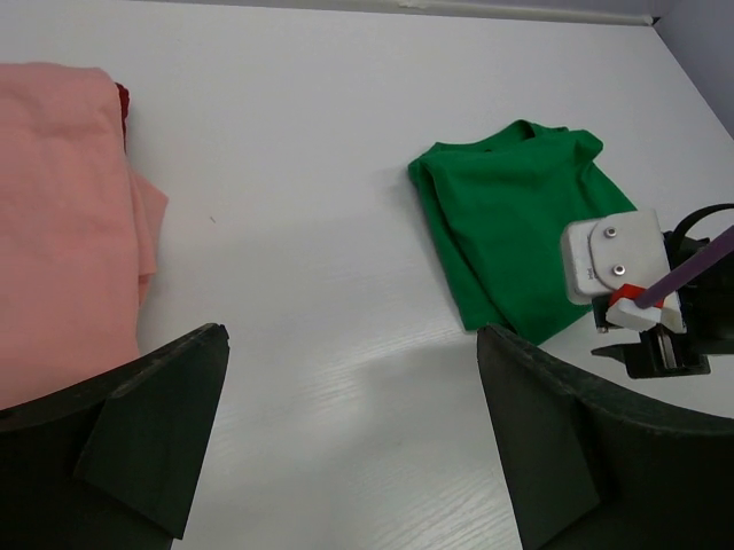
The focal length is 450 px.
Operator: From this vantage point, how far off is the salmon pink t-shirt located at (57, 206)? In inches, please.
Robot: approx. 10.2 inches
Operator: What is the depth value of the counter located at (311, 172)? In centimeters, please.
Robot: approx. 40.8 centimeters
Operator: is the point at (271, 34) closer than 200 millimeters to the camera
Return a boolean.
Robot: false
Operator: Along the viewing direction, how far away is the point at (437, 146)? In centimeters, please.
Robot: approx. 46.1 centimeters
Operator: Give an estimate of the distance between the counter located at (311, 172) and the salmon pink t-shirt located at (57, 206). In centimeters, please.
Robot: approx. 20.4 centimeters
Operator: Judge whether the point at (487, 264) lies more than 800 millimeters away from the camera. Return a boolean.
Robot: false
